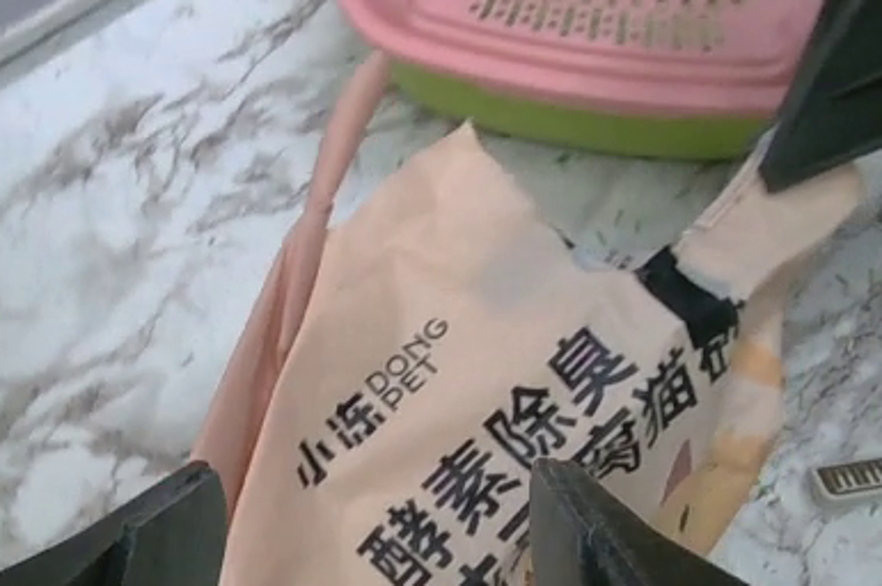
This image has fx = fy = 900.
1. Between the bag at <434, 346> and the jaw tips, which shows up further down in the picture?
In the picture, the jaw tips appear further down.
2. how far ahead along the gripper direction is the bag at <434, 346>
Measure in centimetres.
Close to 10.7 centimetres.
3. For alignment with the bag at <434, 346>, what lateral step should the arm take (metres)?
0.013 metres to the right or so.
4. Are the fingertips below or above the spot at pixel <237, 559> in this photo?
In the photo, the fingertips are above the spot at pixel <237, 559>.
